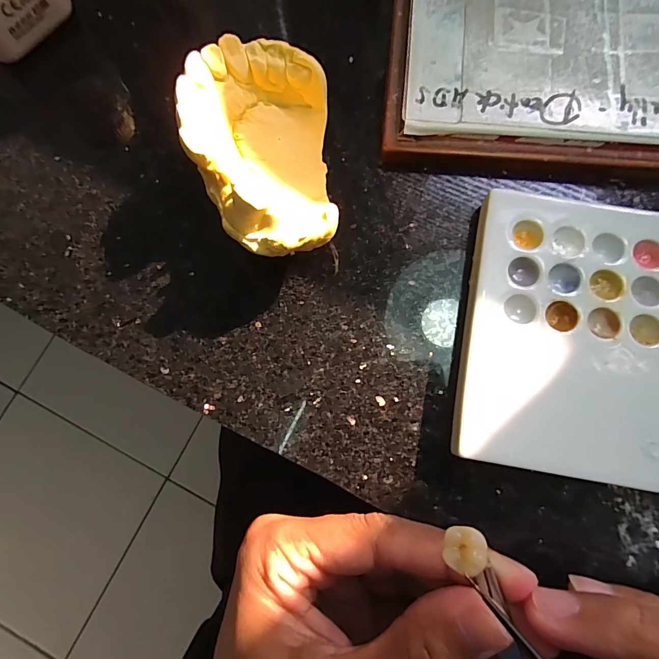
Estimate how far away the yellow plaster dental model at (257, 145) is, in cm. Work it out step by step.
Edges: (262, 38), (262, 255)
Actual span ≈ 7.5 cm
Apparent span = 255 - 38 = 217 px
Focal length ≈ 400 px
Distance from the camera = focal length · actual span / apparent span = 400 · 7.5 / 217 = 13.8 cm
